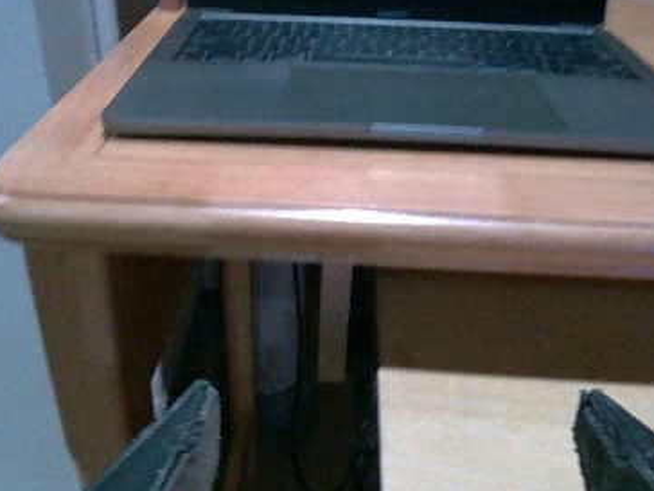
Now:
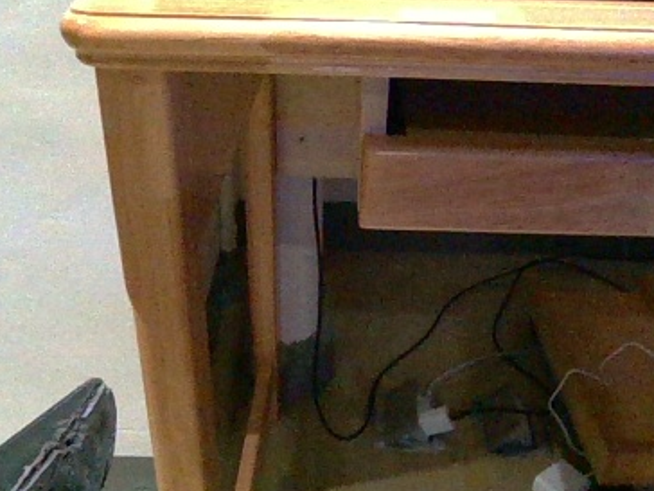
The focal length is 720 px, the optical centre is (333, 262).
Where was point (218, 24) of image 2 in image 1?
[154, 209]
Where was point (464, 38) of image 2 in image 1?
[436, 233]
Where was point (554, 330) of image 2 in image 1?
hidden
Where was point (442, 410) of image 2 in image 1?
hidden
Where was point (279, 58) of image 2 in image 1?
[224, 244]
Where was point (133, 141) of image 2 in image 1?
[66, 313]
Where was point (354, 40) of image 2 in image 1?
[310, 232]
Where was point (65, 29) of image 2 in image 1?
out of view
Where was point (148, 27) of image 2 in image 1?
[73, 211]
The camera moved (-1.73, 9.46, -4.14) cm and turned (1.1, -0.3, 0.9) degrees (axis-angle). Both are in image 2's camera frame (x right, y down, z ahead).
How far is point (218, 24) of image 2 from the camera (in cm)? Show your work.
In image 1: (154, 209)
Lens distortion: small
With the camera's turn undone = (154, 209) rotated by (-1.1, 0.3, -0.9) degrees = (158, 226)
Parallax in y = 226 − 24 = 202 px
Pixels from centre = 226 − 262 = -36 px
Depth = (focal length × move down − pixels from centre × move ahead) / parallax = (720 × 9.46 − (-36) × (-4.14)) / 202 = (6811.2 − 149.04) / 202 = 6662.16 / 202 = 33.0 cm
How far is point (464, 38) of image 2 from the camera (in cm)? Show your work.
In image 1: (436, 233)
Lens distortion: small
With the camera's turn undone = (436, 233) rotated by (-1.1, 0.3, -0.9) degrees = (439, 245)
Parallax in y = 245 − 38 = 207 px
Pixels from centre = 245 − 262 = -17 px
Depth = (focal length × move down − pixels from centre × move ahead) / parallax = (720 × 9.46 − (-17) × (-4.14)) / 207 = (6811.2 − 70.38) / 207 = 6740.82 / 207 = 32.6 cm
